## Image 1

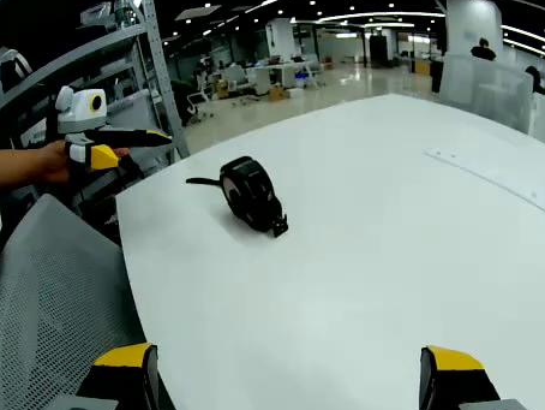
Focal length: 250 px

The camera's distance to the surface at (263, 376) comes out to 17.5 cm.
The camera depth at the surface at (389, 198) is 33.5 cm.
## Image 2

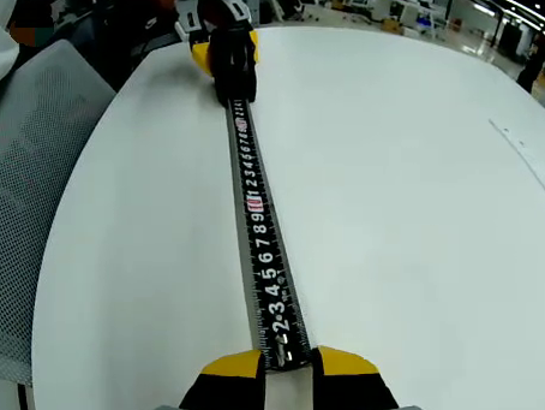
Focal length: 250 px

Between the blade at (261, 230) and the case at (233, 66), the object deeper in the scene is the case.
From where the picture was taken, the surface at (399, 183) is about 18.3 cm away.
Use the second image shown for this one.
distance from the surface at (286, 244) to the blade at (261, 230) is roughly 1.8 cm
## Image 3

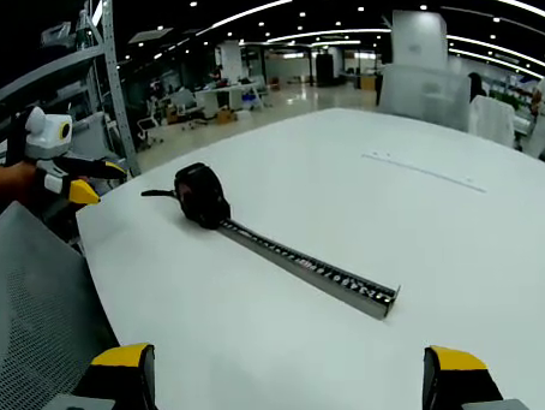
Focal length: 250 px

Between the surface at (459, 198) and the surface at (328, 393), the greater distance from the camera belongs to the surface at (459, 198).
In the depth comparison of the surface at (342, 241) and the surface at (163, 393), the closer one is the surface at (163, 393).
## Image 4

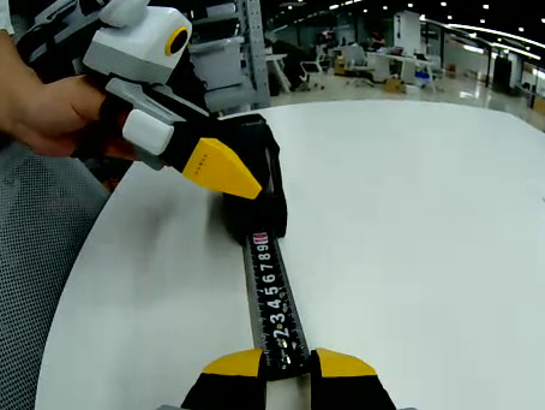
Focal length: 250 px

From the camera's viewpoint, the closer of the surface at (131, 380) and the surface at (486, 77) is the surface at (131, 380).
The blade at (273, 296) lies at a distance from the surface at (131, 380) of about 10.6 cm.
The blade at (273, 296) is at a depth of 14.2 cm.
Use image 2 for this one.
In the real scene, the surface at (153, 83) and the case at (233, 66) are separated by 18.6 cm, point to point.
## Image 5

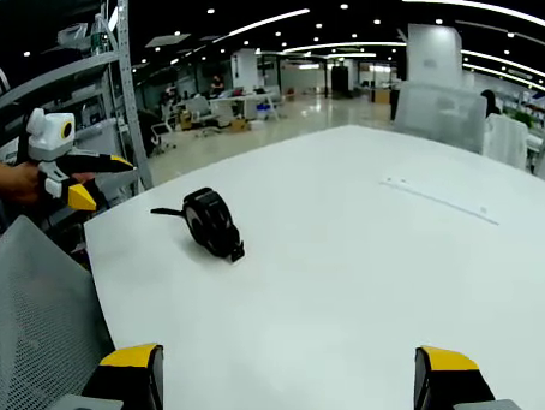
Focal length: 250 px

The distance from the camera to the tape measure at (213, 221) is 34.3 cm.
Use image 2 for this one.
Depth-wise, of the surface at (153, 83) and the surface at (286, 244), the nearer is the surface at (286, 244).
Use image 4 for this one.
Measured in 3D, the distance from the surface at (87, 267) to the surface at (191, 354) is 15.3 cm.
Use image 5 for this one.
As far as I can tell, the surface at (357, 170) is 56.6 cm from the camera.
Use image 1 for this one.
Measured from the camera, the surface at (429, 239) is 26.1 cm away.
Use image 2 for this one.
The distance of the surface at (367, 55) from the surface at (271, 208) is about 35.0 cm.
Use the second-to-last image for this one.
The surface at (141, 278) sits 17.5 cm from the camera.
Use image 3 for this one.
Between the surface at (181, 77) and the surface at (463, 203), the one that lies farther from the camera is the surface at (181, 77).
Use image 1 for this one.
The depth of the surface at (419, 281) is 21.9 cm.
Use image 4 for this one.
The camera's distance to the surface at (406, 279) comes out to 14.5 cm.
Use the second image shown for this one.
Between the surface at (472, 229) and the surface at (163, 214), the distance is 23.7 cm.
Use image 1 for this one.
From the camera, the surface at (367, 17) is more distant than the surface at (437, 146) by 405.8 cm.
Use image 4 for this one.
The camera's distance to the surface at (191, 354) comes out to 12.4 cm.
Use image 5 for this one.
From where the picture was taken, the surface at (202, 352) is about 21.2 cm away.
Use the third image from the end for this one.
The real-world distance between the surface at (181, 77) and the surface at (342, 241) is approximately 631.2 cm.
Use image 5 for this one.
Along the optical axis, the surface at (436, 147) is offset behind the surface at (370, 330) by 50.2 cm.
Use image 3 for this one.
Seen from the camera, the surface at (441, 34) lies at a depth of 308.3 cm.
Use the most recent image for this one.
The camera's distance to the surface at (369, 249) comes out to 32.4 cm.
